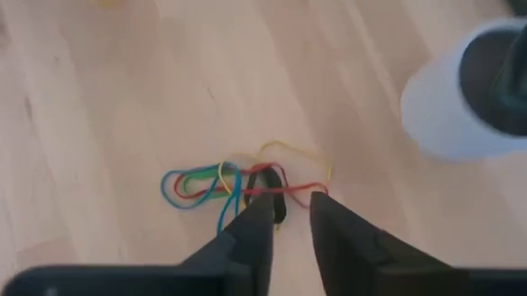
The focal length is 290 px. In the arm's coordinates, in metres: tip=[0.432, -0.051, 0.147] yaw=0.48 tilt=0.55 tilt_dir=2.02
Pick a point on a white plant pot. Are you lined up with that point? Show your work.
White plant pot: at (453, 134)
Going straight down, the gripper lands at: (267, 208)
Error right in the picture ≈ 0.145 m
Error up in the picture ≈ 0.057 m
Picture right, in the arm's axes = (cos(yaw), sin(yaw)) = (cos(0.48), sin(0.48)) = (0.887, 0.462)
Picture up, in the arm's axes = (-sin(yaw), cos(yaw)) = (-0.462, 0.887)
Move = error right · picture right + error up · picture up = 0.145 · (0.887, 0.462) + 0.057 · (-0.462, 0.887) = (0.102, 0.118) m
Goal = tip + move = (0.432, -0.051) + (0.102, 0.118) = (0.534, 0.067) m
Distance to move = √(0.102² + 0.118²) = 0.156 m
Lined up (within 0.02 m)? 0.156 ≥ 0.02, so no
